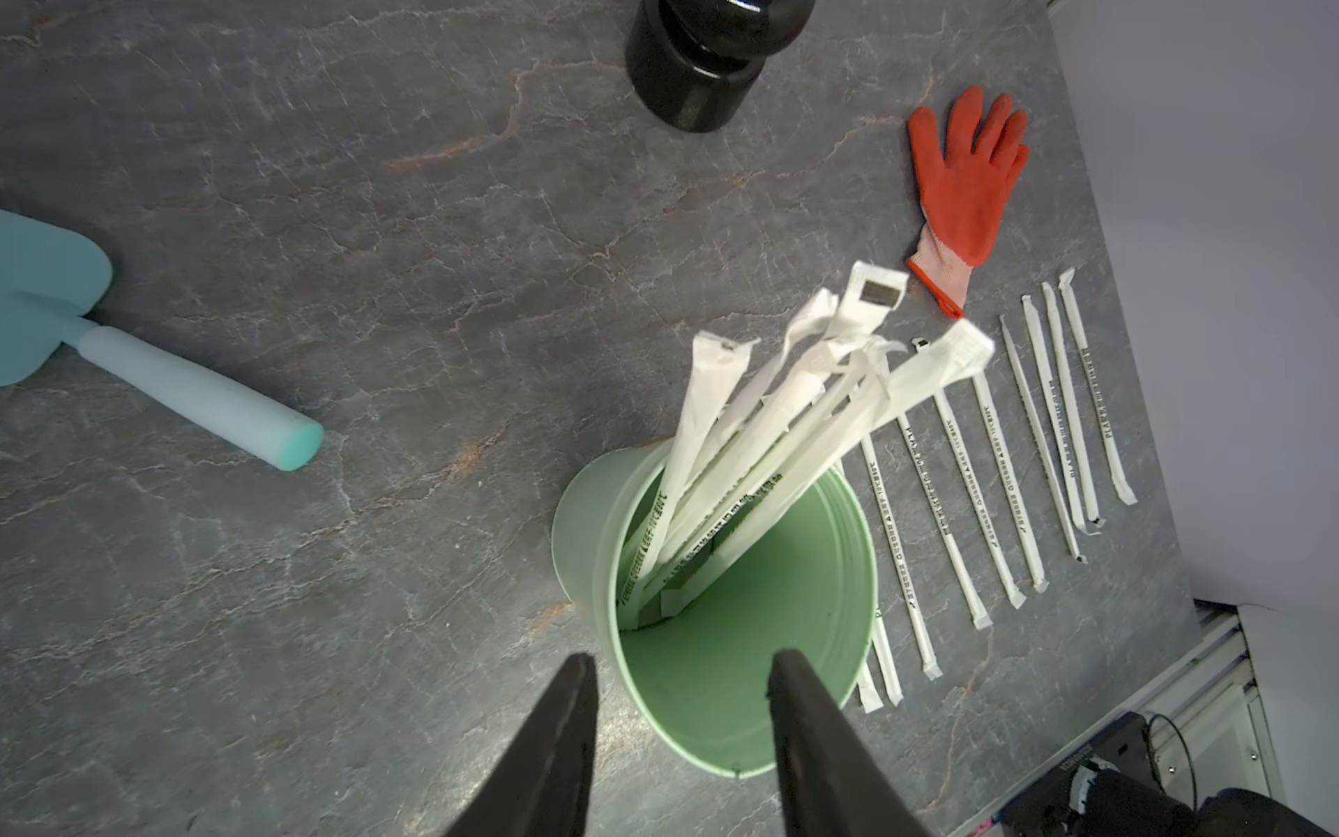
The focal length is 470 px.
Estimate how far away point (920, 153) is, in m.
0.422
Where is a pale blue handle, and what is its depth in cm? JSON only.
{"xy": [272, 431], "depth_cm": 21.7}
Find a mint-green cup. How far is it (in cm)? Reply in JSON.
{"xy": [792, 597], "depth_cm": 21.2}
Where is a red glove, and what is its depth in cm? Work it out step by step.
Pixel: (969, 178)
Edges: (967, 285), (968, 88)
Apparent span = sqrt((968 - 967)^2 + (285 - 88)^2) = 197 px
Real span: about 18.6 cm
Depth = focal length * real span / apparent span = 470 * 18.6 / 197 = 44.4 cm
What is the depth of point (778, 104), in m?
0.387
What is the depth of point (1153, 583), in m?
0.487
